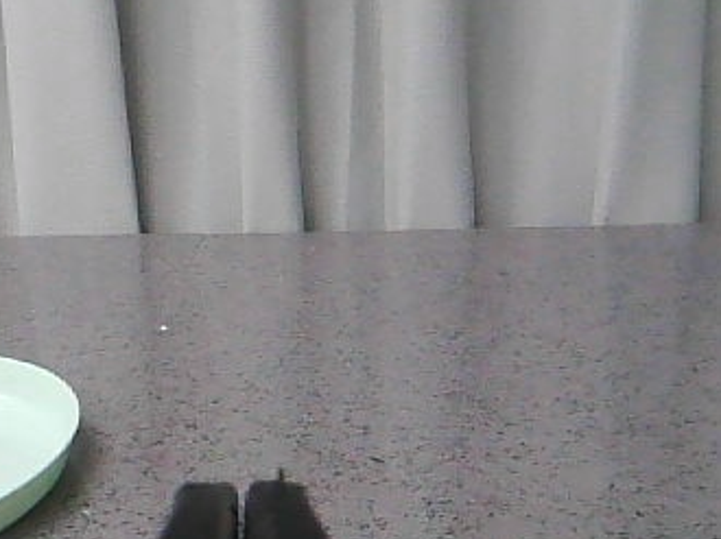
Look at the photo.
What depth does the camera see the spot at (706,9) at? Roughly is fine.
approx. 82 centimetres

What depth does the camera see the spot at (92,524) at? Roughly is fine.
approx. 38 centimetres

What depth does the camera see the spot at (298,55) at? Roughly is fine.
approx. 82 centimetres

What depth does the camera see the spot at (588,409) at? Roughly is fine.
approx. 49 centimetres

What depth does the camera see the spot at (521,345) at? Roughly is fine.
approx. 57 centimetres

